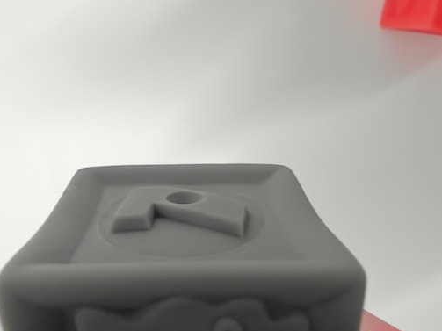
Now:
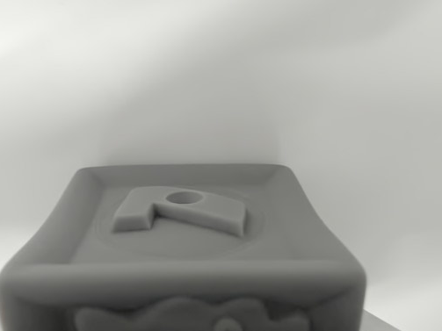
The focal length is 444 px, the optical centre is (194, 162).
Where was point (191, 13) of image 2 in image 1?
out of view
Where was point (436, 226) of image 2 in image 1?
hidden
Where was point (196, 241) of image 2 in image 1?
moved
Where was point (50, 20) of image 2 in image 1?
out of view
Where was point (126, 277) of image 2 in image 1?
moved
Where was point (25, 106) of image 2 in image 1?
out of view
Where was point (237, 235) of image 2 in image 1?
moved
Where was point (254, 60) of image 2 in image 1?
out of view
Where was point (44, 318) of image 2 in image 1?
on the gripper
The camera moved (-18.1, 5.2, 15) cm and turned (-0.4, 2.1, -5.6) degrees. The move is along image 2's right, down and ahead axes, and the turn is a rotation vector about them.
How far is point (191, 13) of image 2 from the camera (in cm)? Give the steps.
Same point in image 1: out of view, so can't triangulate
Depth by eye ~ 10.7 cm
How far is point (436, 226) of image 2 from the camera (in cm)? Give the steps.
Same point in image 1: hidden, so can't triangulate
Depth by eye ~ 12.3 cm
